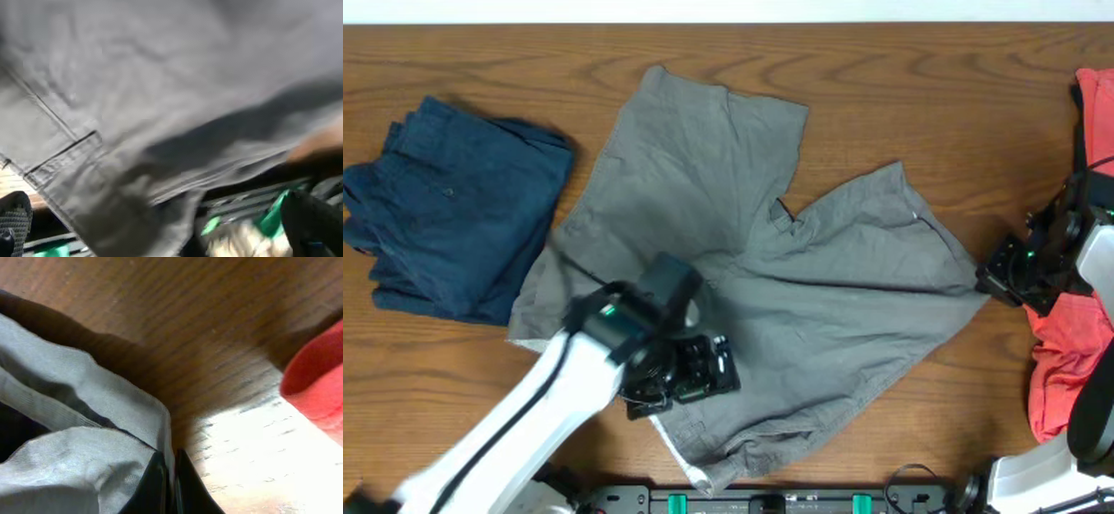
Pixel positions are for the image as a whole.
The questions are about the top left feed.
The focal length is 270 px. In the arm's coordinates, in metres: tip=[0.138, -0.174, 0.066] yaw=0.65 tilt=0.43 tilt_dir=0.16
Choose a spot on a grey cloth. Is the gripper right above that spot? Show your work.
Grey cloth: pixel (138, 68)
Where the gripper would land: (103, 89)
Offset right in the image ~ 0.022 m
Offset up in the image ~ 0.009 m
Image right, in the arm's axes = (cos(yaw), sin(yaw)) = (cos(0.65), sin(0.65)) = (0.796, 0.605)
Image up, in the arm's axes = (-sin(yaw), cos(yaw)) = (-0.605, 0.796)
Move = offset right * image right + offset up * image up = 0.022 * (0.796, 0.605) + 0.009 * (-0.605, 0.796) = (0.012, 0.020) m
New position = tip + move = (0.138, -0.174) + (0.012, 0.020) = (0.150, -0.154) m
Distance to move = sqrt(0.012**2 + 0.020**2) = 0.023 m
Lined up (within 0.02 m)? 0.023 >= 0.02, so no
